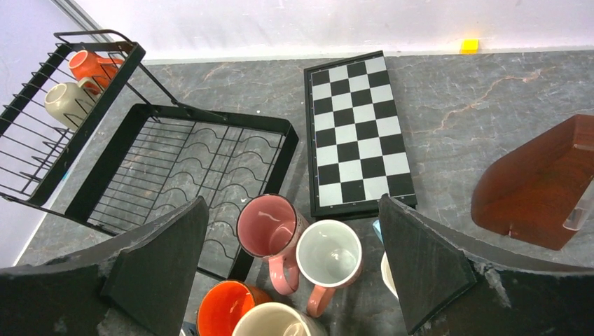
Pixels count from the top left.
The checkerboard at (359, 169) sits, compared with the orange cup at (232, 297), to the right in the photo.
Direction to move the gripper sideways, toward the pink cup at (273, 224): left.
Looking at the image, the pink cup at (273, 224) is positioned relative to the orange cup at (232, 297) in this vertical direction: up.
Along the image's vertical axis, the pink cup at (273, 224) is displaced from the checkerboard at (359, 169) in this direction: down.
